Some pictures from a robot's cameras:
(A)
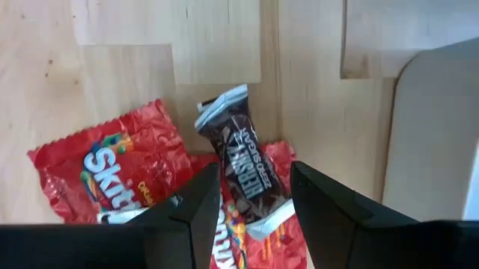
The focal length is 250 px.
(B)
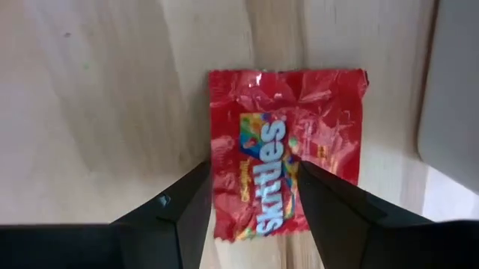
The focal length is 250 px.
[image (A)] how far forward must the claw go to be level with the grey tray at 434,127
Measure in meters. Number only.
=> 0.01
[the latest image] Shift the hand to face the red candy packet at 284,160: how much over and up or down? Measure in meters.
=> 0.01 right and 0.01 up
